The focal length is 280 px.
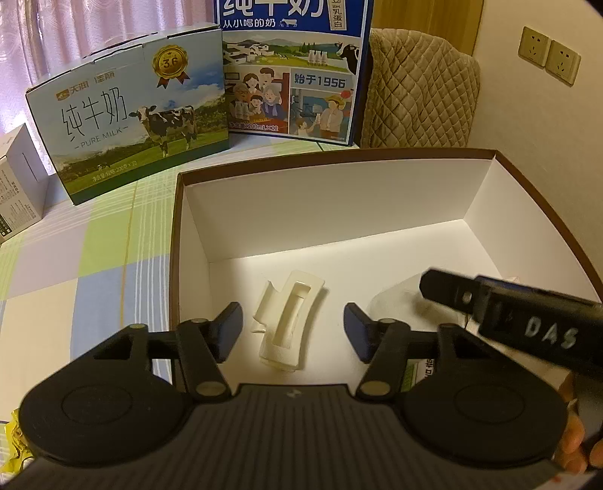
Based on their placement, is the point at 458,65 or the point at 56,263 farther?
the point at 458,65

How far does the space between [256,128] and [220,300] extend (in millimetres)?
312

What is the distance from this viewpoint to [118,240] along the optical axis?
303mm

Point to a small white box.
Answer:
[19, 185]

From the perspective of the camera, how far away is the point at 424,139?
0.620m

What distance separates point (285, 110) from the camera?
41.7 centimetres

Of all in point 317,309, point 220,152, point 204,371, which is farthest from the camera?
point 220,152

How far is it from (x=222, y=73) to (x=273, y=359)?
1.167 ft

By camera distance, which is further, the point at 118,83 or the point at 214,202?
the point at 118,83

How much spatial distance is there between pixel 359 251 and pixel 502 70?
0.681m

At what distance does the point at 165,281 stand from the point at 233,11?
14.83 inches

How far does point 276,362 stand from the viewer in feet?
0.684

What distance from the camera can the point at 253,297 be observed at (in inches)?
10.41

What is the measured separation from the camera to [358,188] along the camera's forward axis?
0.836ft

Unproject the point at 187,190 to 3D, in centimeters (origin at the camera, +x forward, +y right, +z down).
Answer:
(21.0, -8.5, -3.9)

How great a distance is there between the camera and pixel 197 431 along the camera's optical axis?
4.5cm

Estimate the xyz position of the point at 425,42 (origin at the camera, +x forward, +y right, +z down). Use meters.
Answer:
(0.443, 0.282, -0.424)

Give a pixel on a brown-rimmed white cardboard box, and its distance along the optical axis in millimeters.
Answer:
(339, 210), 272 millimeters

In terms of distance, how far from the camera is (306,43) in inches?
12.91

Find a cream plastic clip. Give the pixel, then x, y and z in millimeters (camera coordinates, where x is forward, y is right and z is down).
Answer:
[288, 320], at (233, -5, 69)

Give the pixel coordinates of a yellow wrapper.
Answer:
[11, 441]
